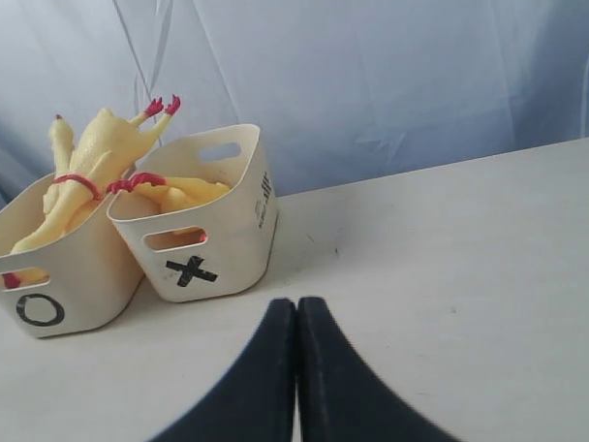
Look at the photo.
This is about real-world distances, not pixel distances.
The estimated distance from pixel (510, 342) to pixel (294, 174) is 22.6 in.
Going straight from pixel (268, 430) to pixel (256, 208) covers 22.1 in.
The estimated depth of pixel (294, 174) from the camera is 37.4 in.
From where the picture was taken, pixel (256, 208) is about 24.5 in away.
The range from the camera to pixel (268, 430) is 2.6 in.
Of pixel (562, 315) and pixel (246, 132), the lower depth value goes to pixel (562, 315).
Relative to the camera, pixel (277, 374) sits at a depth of 3.2 in.
